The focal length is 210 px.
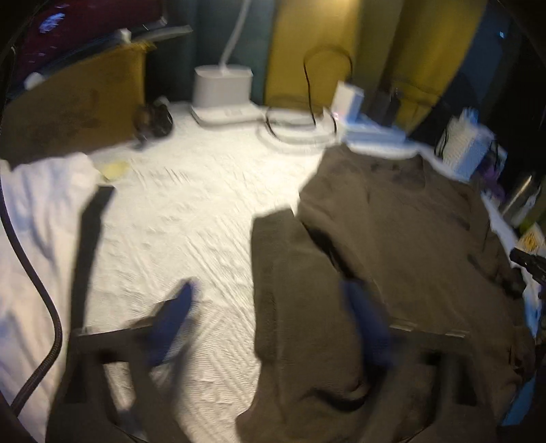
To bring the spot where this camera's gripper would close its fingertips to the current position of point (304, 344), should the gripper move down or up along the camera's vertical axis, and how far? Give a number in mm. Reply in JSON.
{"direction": "down", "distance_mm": 28}

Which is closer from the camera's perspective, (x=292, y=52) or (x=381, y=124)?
(x=292, y=52)

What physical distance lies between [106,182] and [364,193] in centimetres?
26.7

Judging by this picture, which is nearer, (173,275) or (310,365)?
(310,365)

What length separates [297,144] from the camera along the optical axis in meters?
0.264

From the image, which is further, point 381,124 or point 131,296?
point 381,124

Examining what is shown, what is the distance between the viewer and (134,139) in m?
0.212

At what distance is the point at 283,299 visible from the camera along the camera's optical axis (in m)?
0.117

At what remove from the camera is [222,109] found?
280 mm

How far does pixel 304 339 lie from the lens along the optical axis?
0.099 m

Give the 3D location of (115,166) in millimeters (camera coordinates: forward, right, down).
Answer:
(181, -176, -66)

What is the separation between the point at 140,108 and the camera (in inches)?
7.41

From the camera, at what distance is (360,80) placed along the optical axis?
0.948ft

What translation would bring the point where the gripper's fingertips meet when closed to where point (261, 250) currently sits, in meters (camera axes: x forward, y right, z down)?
(0.017, -0.008, -0.017)

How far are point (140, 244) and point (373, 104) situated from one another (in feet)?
1.381

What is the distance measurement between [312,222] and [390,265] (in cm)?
8.4

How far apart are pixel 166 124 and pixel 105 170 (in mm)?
103

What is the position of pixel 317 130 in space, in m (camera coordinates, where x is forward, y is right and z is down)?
(0.309, 0.072, -0.152)

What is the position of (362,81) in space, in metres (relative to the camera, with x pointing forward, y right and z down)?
(0.291, 0.163, -0.261)

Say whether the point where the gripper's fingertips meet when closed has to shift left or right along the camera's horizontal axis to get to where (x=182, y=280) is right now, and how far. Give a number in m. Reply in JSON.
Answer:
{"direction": "left", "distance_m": 0.061}

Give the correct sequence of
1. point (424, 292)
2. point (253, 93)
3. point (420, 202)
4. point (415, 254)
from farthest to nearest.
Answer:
point (253, 93), point (420, 202), point (415, 254), point (424, 292)

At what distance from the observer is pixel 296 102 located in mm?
339

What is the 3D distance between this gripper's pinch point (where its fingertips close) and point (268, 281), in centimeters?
0.3

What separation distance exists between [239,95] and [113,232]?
26.3cm

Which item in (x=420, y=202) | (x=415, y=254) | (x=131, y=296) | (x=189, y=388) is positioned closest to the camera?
(x=189, y=388)

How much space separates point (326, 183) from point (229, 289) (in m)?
0.129

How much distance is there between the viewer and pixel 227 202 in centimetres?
18.0
